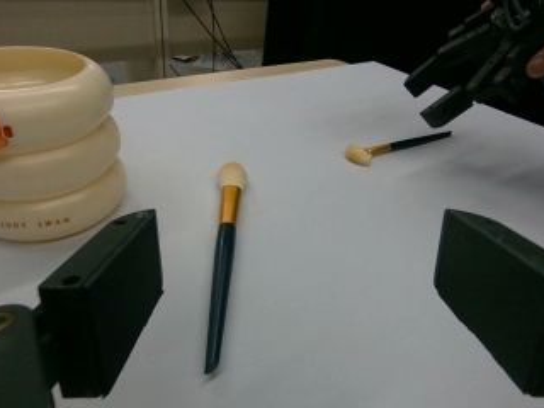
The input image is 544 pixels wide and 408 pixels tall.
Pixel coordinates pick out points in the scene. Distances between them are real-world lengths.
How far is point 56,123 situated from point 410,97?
48.3cm

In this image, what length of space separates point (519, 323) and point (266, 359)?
0.465 ft

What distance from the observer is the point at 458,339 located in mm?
215

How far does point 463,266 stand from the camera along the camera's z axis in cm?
8.9

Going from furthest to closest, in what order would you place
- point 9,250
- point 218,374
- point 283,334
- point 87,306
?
point 9,250 > point 283,334 > point 218,374 > point 87,306

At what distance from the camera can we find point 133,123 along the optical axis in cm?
38.4

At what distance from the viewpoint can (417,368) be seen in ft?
0.65

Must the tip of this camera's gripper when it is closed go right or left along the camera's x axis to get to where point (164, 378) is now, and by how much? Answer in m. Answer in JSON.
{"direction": "left", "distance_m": 0.061}

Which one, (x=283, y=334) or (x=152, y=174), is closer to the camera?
(x=283, y=334)

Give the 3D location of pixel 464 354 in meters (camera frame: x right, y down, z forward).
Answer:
(0.109, 0.085, 0.207)

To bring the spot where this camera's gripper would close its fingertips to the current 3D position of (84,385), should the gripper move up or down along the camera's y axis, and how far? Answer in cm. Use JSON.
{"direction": "down", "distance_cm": 2.6}

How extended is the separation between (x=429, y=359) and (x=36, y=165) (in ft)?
0.80

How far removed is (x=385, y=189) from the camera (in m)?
0.34

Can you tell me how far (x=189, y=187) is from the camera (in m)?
0.30

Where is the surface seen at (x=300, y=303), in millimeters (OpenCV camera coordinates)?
(17, 60, 223)

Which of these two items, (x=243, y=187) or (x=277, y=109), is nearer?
(x=243, y=187)

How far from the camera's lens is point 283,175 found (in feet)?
1.10

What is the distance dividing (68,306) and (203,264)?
0.583 feet

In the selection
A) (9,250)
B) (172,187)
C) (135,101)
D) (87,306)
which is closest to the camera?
(87,306)

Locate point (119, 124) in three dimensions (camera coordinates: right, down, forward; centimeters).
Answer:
(-15.7, -8.1, 37.8)

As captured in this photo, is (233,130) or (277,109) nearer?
(233,130)

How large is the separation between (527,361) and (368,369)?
5.34 inches

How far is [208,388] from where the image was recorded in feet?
0.58

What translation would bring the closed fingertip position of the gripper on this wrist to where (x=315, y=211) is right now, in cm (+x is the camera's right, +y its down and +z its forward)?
(2.6, -0.1, 18.5)

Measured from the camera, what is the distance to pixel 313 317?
0.709 feet

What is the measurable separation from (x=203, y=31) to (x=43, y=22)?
25.43 inches

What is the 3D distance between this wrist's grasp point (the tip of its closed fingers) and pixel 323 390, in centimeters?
11.0
